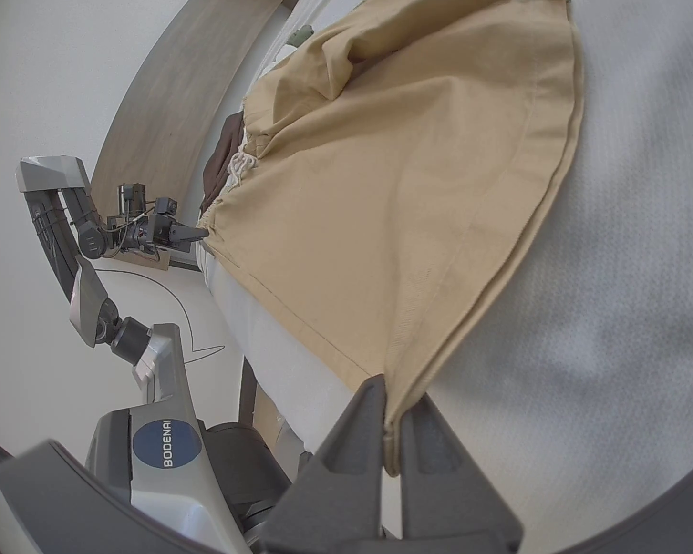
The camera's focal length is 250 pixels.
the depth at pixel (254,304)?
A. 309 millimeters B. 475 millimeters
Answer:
A
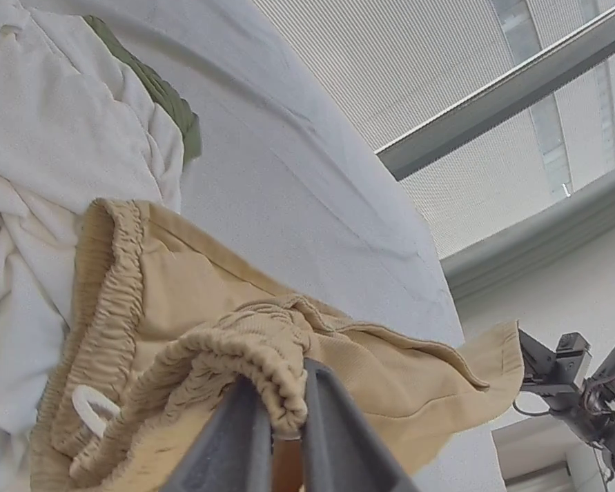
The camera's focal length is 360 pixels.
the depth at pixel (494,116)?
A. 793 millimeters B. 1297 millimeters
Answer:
B
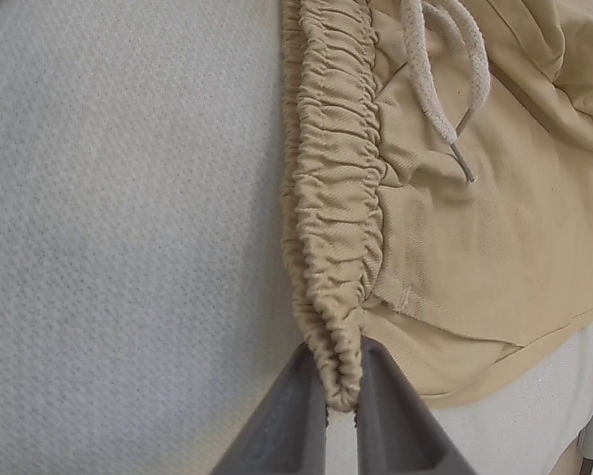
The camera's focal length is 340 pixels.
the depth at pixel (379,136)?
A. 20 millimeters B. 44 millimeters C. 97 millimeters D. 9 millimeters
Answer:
C
